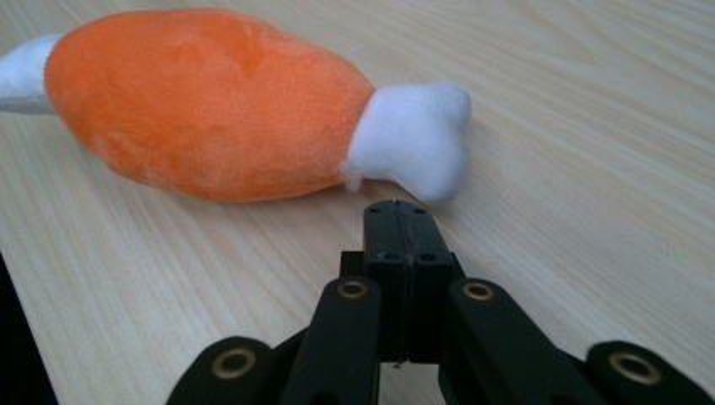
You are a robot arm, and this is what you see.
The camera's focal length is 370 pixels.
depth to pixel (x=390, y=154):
11.2 cm
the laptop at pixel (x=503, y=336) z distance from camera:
Can't see any laptop
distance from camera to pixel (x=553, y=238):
12.6 cm
